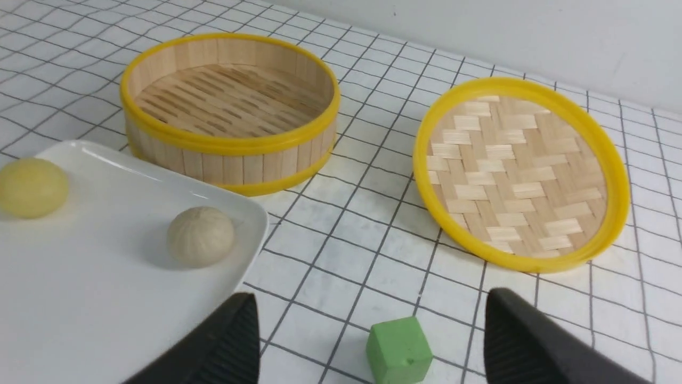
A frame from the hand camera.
Question: Consider the cube at (398, 349). Is the beige bun at (200, 236) to its right or its left in the image?
Answer: Left

Question: Suppose the fingers open to 3 cm. Is the beige bun at (200, 236) narrow enough to slip between them?
Answer: No

Question: Tell me if the cube at (398, 349) is up or down from the beige bun at (200, 236) in this photo.
Answer: Down

